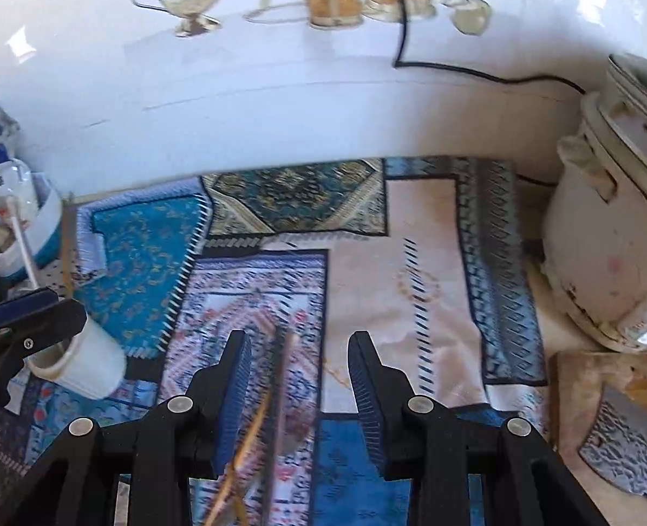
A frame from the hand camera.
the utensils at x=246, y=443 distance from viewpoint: 27.5 centimetres
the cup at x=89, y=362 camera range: 26.2 centimetres
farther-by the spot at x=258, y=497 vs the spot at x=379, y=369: 14.5 centimetres
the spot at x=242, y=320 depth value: 35.8 centimetres
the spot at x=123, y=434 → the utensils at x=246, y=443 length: 24.9 centimetres
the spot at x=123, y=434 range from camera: 6.2 centimetres
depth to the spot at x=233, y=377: 8.9 centimetres
